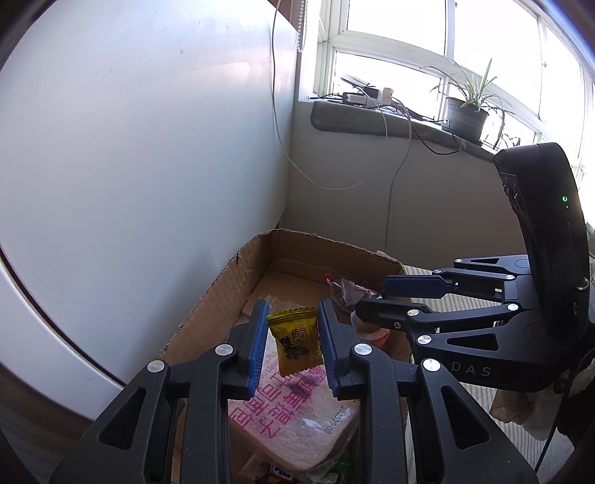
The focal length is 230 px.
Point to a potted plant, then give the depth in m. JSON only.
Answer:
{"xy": [466, 119], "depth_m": 0.429}

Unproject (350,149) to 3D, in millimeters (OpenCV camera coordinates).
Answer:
(151, -259, 549)

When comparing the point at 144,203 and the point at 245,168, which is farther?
the point at 245,168

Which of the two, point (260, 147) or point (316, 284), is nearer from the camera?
point (316, 284)

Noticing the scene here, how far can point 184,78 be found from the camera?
0.137m

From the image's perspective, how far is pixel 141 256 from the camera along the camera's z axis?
148 mm

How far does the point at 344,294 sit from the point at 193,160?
19.9 centimetres

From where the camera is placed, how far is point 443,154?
48.2 centimetres

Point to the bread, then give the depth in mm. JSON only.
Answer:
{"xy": [297, 416], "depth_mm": 108}

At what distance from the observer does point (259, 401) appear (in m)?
0.115

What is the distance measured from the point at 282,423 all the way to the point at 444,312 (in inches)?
4.36

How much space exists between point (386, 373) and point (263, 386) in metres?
0.092

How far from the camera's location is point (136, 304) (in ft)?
0.479

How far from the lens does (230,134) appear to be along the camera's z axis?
9.86 inches

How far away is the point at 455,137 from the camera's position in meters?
0.450

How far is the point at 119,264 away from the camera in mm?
125

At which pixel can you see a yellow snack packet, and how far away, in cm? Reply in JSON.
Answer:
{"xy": [293, 339], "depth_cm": 11.5}

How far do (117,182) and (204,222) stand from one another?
0.432ft

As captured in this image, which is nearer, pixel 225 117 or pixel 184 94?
pixel 184 94

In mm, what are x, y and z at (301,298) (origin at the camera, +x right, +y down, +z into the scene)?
(10, 58, 259)
